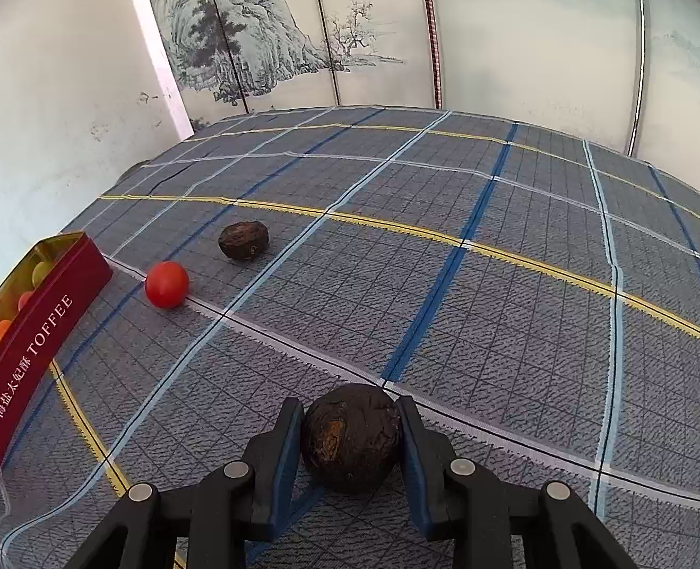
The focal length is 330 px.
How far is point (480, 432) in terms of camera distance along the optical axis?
0.112 meters

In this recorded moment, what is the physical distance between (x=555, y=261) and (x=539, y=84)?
662mm

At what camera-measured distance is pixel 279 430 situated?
3.44 inches

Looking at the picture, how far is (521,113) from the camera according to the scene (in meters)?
0.629

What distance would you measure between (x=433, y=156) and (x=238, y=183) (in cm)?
20.4

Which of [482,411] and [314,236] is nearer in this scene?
[482,411]

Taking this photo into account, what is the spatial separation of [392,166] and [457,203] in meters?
0.090

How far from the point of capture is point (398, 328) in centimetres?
15.7

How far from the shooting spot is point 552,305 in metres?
0.152

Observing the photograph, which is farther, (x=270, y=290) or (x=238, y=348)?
(x=270, y=290)

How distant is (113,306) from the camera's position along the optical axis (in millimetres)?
213

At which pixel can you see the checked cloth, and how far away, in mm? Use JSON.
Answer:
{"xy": [509, 303], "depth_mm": 158}

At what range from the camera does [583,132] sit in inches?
22.03

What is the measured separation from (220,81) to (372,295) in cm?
158.0

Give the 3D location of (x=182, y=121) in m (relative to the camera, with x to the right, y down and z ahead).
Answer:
(-0.946, -0.965, 1.537)

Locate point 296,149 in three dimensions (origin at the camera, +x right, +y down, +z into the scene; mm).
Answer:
(-64, -166, 373)

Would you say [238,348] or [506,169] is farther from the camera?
[506,169]

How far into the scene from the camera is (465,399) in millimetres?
124
